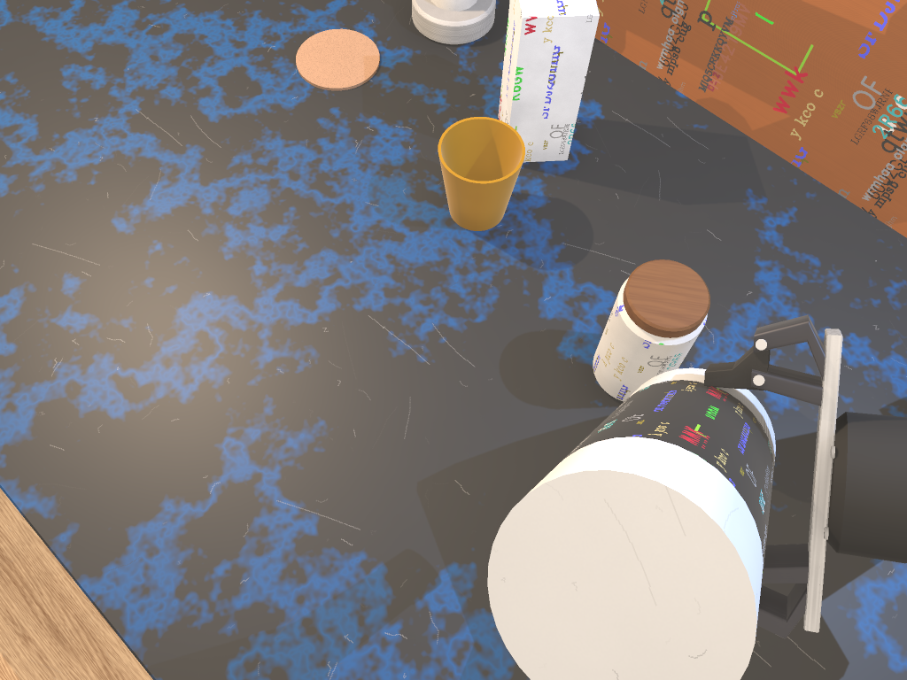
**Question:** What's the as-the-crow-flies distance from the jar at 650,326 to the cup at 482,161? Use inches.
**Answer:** 12.1 in

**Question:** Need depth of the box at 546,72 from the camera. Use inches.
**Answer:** 31.2 in

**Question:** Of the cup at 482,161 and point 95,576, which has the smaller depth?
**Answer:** point 95,576

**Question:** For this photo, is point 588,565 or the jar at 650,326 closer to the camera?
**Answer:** point 588,565

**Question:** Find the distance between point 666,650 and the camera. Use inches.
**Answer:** 8.7 in

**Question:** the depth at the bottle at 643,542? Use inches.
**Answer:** 8.6 in

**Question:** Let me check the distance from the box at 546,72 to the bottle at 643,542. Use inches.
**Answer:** 26.0 in

